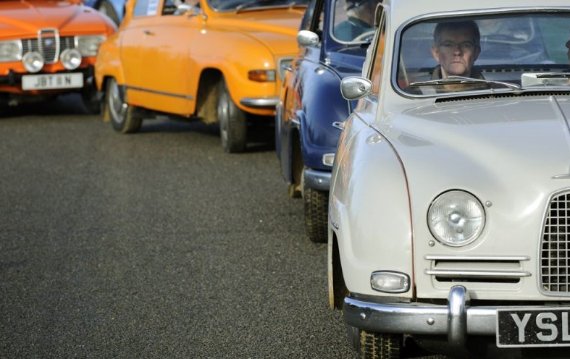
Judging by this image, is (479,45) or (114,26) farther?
(114,26)

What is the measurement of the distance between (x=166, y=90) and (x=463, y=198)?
26.3 ft

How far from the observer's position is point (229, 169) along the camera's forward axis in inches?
428

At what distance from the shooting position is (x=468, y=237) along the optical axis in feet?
14.5

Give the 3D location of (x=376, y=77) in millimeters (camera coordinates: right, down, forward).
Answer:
(421, -470, 5780)

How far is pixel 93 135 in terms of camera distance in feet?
44.3

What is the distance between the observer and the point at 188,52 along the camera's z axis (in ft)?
38.8

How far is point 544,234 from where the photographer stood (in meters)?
4.36

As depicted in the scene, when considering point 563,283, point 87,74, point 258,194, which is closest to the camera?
point 563,283

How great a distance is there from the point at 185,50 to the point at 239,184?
7.60 feet

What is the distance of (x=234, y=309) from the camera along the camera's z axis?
6267mm

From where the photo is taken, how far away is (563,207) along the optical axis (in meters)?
4.37

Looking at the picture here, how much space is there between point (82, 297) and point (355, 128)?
194 centimetres

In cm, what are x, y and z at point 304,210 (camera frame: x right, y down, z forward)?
(13, 20, 807)

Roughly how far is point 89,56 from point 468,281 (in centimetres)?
1079

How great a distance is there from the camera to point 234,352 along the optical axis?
18.1 feet

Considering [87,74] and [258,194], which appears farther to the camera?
[87,74]

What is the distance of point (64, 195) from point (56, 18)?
544 centimetres

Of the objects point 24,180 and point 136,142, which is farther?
point 136,142

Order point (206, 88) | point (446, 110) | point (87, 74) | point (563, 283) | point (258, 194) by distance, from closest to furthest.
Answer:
point (563, 283), point (446, 110), point (258, 194), point (206, 88), point (87, 74)

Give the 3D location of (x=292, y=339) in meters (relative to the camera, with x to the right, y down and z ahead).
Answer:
(0.04, 0.73, 5.70)

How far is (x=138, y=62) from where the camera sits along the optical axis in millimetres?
12719

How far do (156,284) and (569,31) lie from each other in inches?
104
